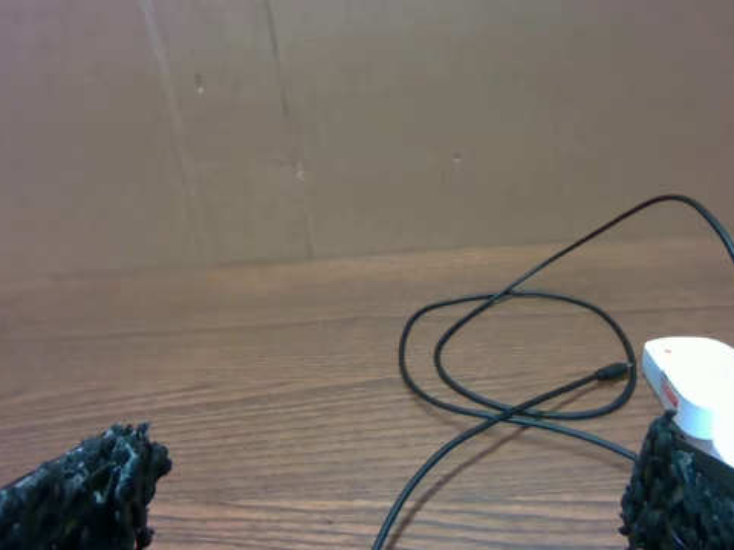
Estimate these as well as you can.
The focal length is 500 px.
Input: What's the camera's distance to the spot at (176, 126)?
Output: About 61.2 centimeters from the camera.
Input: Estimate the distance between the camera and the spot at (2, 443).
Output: Looks like 40.5 centimeters.
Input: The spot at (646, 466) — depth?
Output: Somewhere near 8.9 centimeters.
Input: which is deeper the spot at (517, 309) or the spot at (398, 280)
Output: The spot at (398, 280), it's more distant.
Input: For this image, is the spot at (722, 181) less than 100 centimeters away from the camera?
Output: Yes
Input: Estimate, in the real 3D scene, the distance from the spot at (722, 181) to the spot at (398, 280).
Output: 39.9 centimeters
